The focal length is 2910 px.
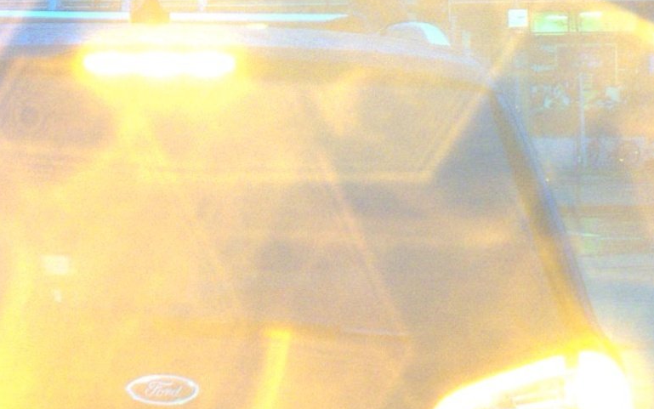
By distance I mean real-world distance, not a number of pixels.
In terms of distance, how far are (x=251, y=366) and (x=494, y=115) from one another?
1.93 feet

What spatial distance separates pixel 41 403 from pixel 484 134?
2.75 ft

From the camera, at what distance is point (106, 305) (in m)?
4.72

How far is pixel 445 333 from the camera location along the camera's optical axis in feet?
15.8

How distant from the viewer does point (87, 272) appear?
471 centimetres

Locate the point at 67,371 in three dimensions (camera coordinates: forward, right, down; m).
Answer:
(4.73, -0.42, 0.27)

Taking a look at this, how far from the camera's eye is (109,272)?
15.5ft

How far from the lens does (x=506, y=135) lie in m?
4.73

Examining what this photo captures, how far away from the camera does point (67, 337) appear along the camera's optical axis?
15.4 feet

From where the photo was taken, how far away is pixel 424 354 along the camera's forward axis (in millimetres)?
4751

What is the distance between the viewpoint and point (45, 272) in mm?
4736

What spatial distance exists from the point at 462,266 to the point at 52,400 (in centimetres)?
70

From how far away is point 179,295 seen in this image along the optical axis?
4.74 metres

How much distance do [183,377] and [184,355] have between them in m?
0.04

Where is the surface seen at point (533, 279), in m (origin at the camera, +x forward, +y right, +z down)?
(4.79, 0.34, 0.12)

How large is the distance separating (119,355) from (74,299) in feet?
0.38

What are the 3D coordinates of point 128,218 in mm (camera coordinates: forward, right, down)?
(4704, -320, 22)

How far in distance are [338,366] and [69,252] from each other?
0.47 metres
